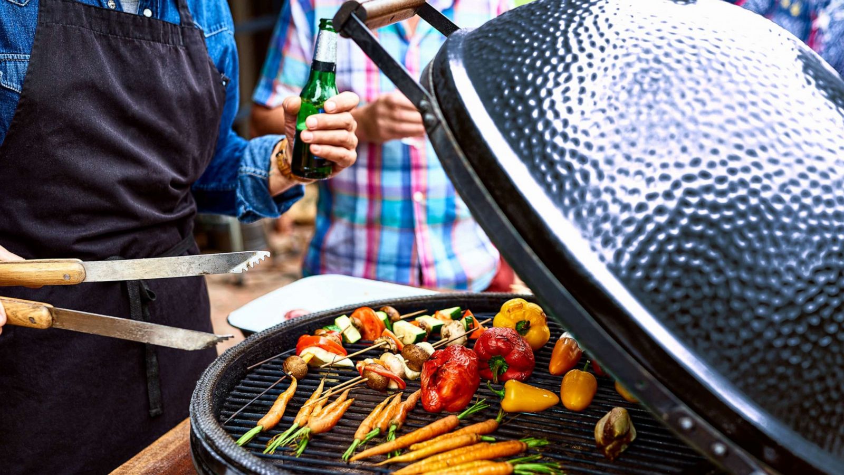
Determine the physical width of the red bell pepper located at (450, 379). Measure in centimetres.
roughly 8.2 centimetres
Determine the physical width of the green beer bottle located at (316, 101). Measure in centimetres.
roughly 5.0 centimetres
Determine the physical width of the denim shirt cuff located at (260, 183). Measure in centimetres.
roughly 10.5 centimetres
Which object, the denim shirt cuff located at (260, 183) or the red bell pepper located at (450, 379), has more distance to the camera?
the denim shirt cuff
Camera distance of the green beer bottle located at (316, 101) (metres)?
roughly 1.251 metres
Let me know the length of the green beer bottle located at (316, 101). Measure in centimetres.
roughly 23.5 centimetres
